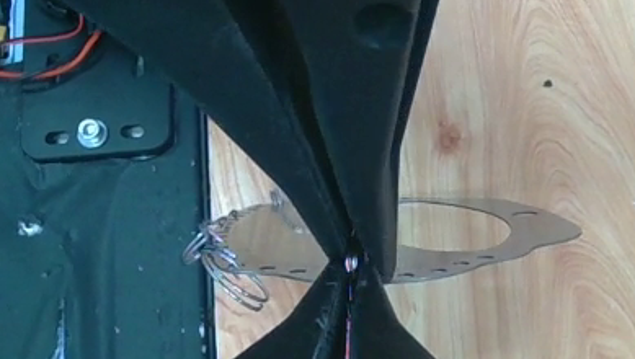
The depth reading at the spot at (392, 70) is 9.8 centimeters.
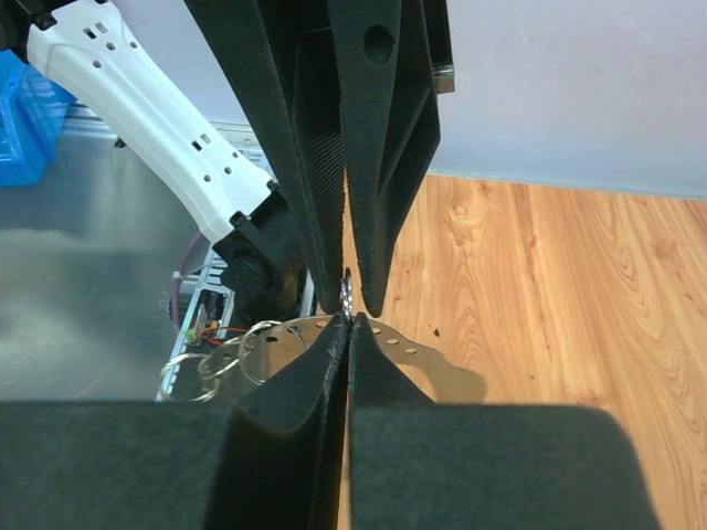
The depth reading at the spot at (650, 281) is 55.9 centimeters.
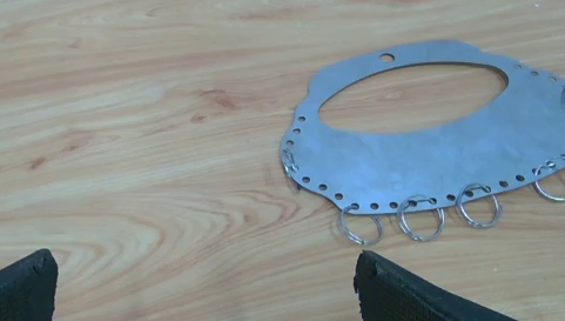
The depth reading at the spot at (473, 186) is 27.5 centimeters.
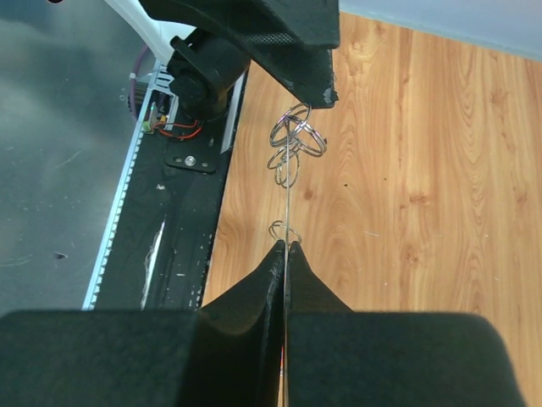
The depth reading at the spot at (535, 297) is 50.1 centimeters.
